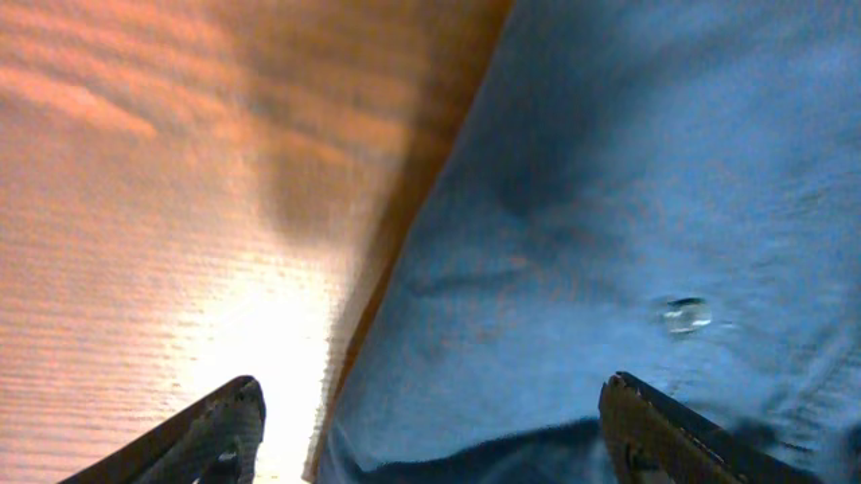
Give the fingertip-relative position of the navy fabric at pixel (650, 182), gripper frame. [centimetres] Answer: Right 10.1 cm, up 0.9 cm, forward 12.3 cm
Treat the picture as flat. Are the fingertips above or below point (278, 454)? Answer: Above
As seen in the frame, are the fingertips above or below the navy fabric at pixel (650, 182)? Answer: Below
